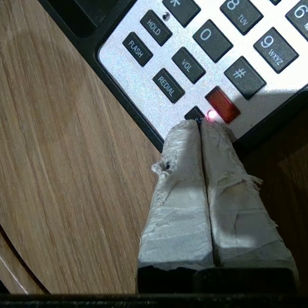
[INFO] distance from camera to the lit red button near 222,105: 0.121 meters
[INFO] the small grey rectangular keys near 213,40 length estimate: 0.015 meters
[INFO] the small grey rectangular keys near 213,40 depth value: 0.117 meters
